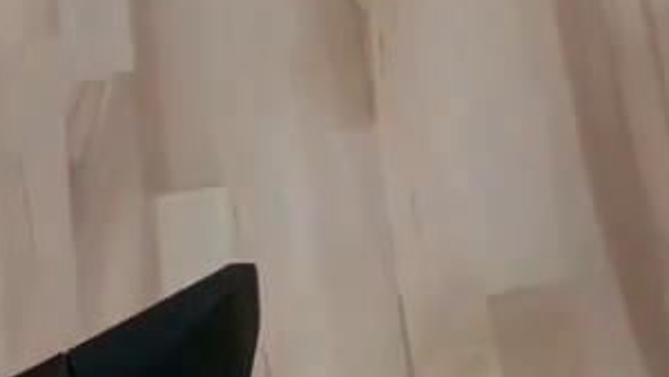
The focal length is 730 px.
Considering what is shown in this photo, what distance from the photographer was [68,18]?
0.46 m

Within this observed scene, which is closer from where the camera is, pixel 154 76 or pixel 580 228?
pixel 580 228

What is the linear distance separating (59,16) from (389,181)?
23.2 centimetres

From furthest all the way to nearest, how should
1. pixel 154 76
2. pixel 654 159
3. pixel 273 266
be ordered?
pixel 154 76
pixel 273 266
pixel 654 159

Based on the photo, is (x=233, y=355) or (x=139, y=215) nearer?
(x=233, y=355)

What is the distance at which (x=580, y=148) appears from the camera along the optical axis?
0.38 m

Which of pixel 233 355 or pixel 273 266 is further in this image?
pixel 273 266

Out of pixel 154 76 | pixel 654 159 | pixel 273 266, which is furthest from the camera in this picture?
pixel 154 76

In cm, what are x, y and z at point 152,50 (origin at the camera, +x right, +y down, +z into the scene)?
(-10.7, -8.3, 44.9)

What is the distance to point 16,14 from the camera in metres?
0.47

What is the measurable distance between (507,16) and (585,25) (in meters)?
0.04

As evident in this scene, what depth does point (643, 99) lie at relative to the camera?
38.0 centimetres

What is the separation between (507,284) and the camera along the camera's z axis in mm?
382

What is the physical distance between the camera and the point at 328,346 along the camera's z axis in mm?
397

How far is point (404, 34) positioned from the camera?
16.38 inches

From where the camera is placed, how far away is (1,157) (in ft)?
1.50

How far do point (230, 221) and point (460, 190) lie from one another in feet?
0.43

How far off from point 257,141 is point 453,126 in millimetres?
113

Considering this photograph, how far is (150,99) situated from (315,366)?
7.27 inches

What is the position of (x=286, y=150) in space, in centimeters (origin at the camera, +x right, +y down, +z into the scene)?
(-2.6, -2.2, 42.0)

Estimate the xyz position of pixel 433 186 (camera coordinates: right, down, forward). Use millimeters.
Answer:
(56, -1, 399)

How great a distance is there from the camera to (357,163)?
410mm

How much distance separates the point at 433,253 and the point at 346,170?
0.07m
